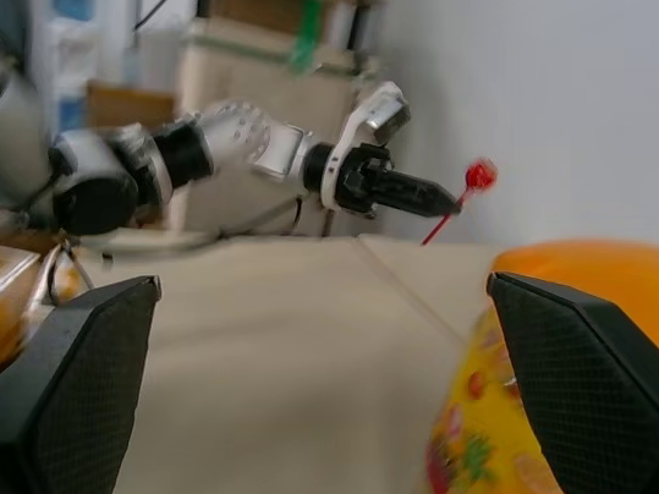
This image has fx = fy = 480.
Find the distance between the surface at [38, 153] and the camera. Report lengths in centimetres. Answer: Its depth is about 32.0 centimetres.
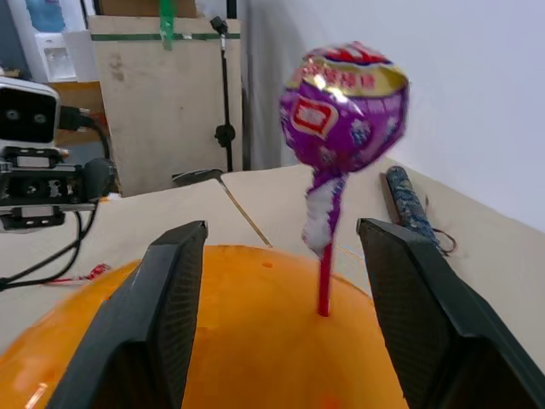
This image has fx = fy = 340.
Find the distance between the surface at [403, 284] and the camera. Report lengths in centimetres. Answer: Its depth is about 7.5 centimetres.
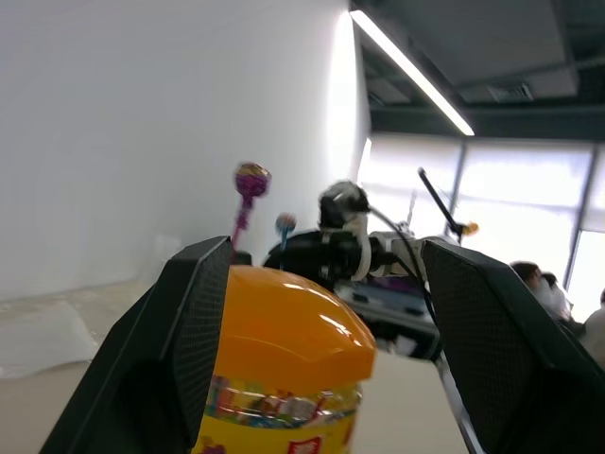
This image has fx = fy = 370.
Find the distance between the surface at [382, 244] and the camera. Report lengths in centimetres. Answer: Its depth is about 44.3 centimetres.
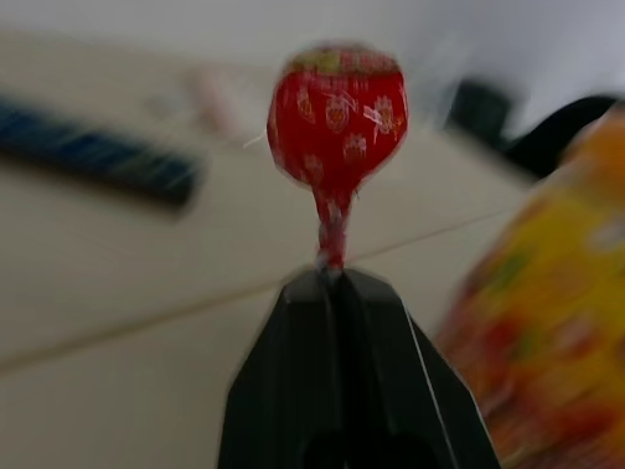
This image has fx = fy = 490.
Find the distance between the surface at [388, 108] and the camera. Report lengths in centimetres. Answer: Its depth is about 9.5 centimetres.
